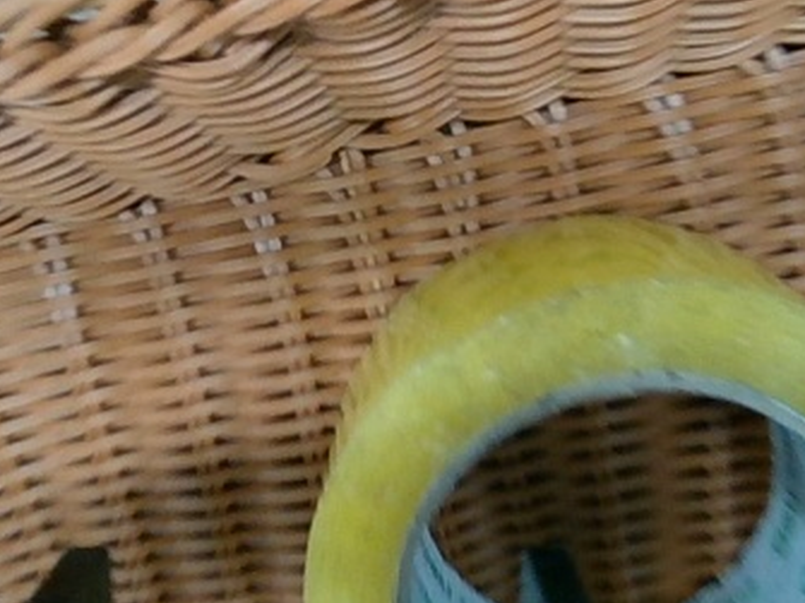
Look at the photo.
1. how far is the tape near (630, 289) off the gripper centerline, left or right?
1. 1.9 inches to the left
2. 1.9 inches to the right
2.
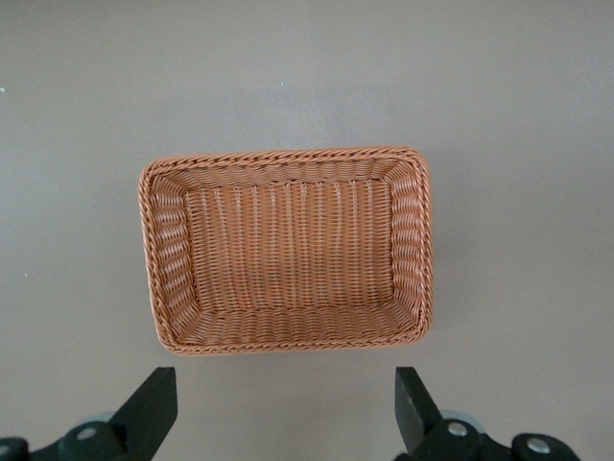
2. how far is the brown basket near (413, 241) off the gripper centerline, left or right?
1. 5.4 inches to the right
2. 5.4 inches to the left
1.
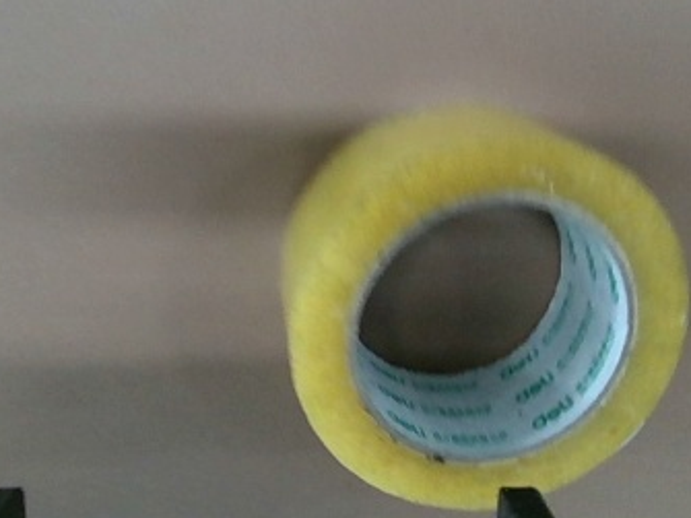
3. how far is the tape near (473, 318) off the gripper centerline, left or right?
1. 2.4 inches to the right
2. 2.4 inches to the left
1.
